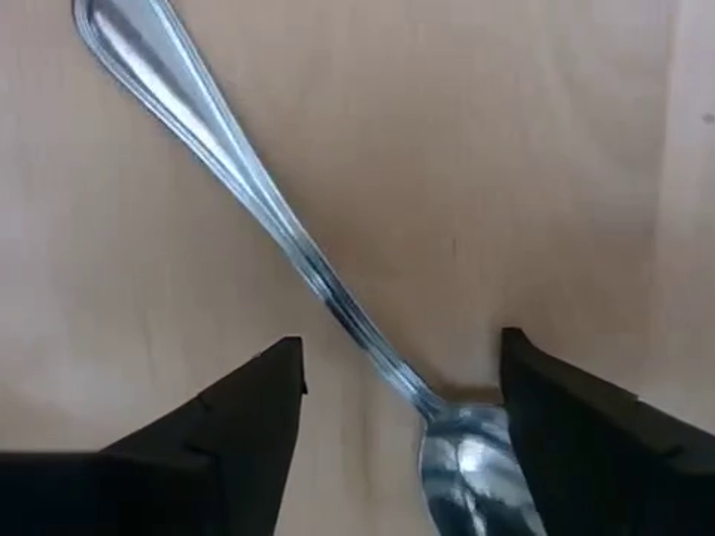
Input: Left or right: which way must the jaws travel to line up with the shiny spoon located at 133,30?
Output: Left for the shiny spoon located at 133,30.
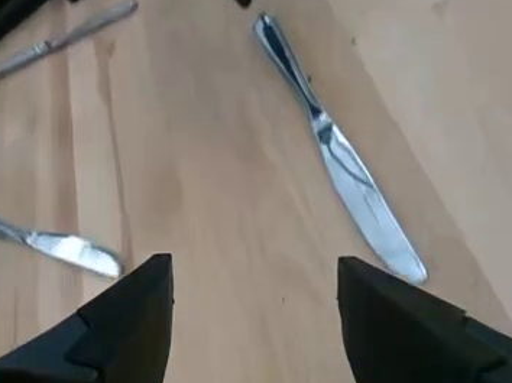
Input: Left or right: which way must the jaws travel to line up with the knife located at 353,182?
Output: Right for the knife located at 353,182.
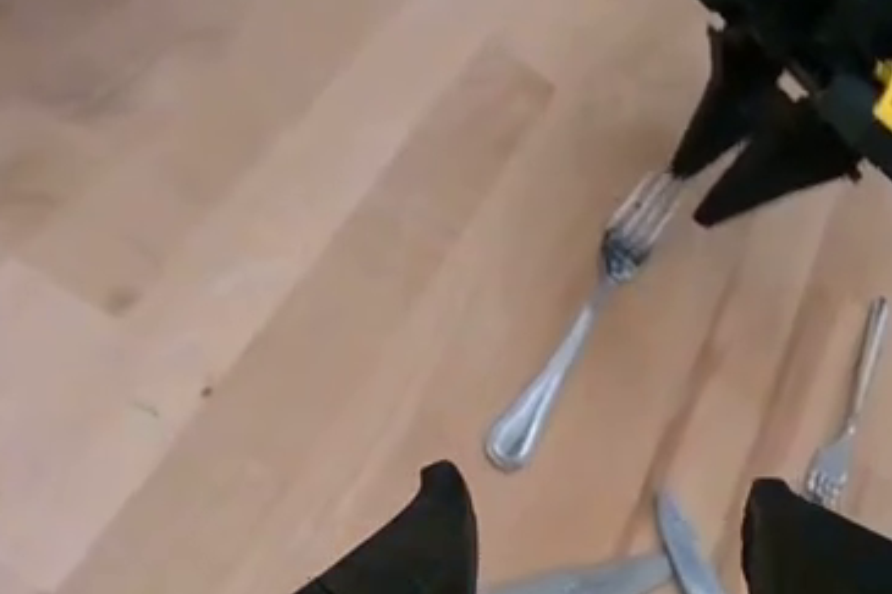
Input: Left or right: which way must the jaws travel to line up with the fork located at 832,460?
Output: Right for the fork located at 832,460.
